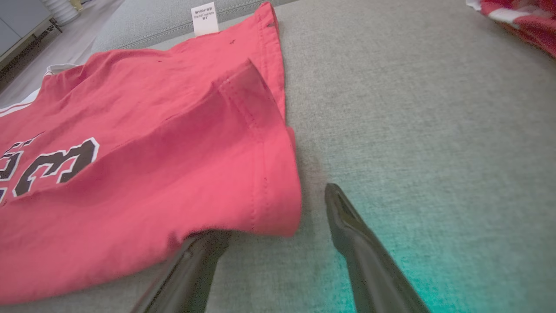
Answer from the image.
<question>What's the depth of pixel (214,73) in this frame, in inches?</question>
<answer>6.7 in</answer>
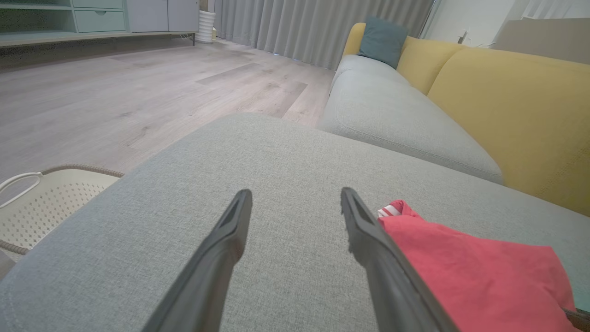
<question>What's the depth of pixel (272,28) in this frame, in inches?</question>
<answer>133.3 in</answer>
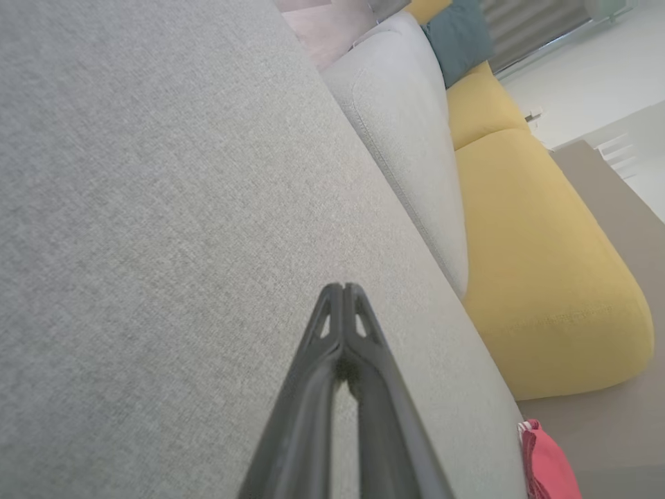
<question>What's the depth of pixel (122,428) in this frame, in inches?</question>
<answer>4.7 in</answer>
